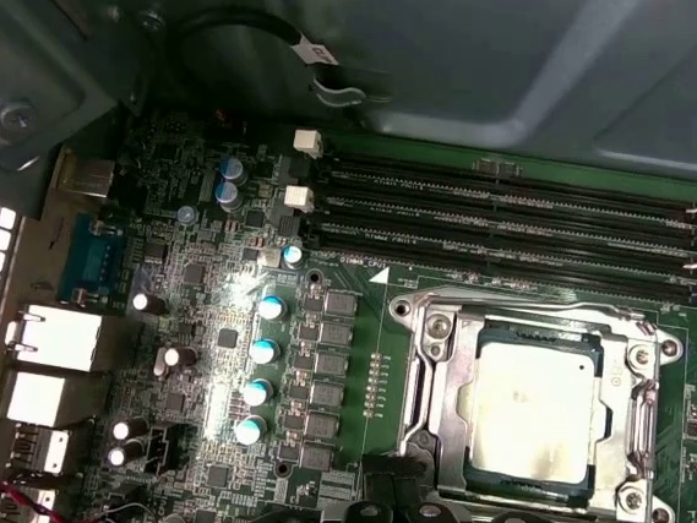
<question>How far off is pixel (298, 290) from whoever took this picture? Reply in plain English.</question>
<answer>Along the camera's viewing axis, pixel (298, 290) is 0.172 m out.</answer>
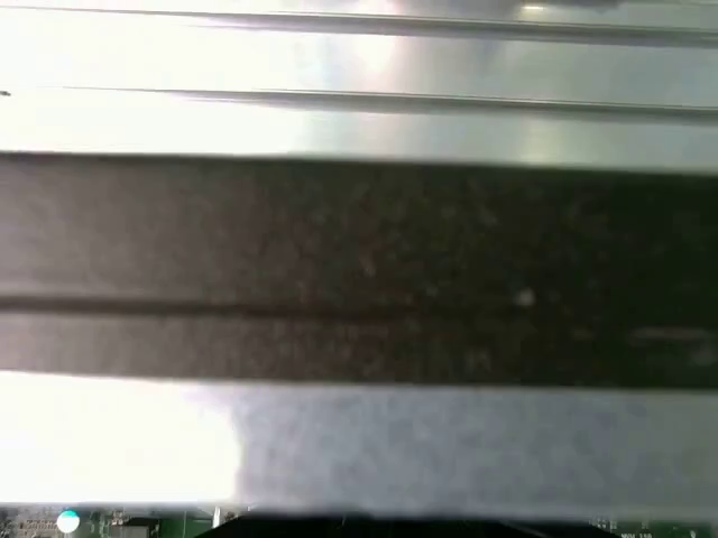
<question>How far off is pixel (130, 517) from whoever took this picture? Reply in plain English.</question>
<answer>Along the camera's viewing axis, pixel (130, 517) is 0.159 m out.</answer>
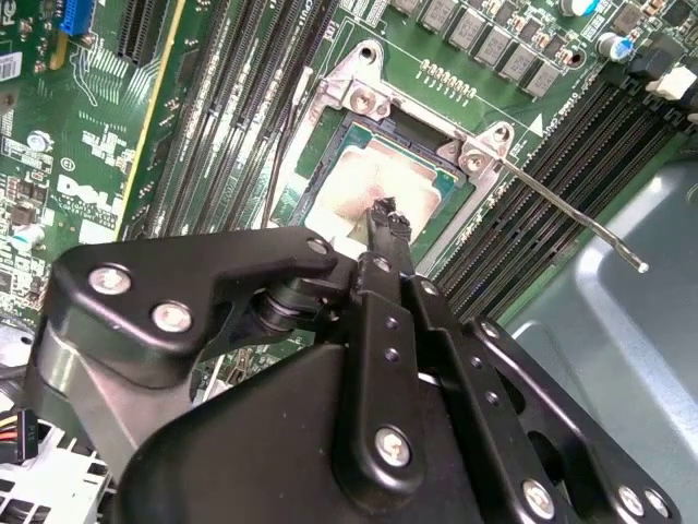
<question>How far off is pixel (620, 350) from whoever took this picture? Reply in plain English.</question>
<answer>Along the camera's viewing axis, pixel (620, 350) is 0.153 m out.</answer>
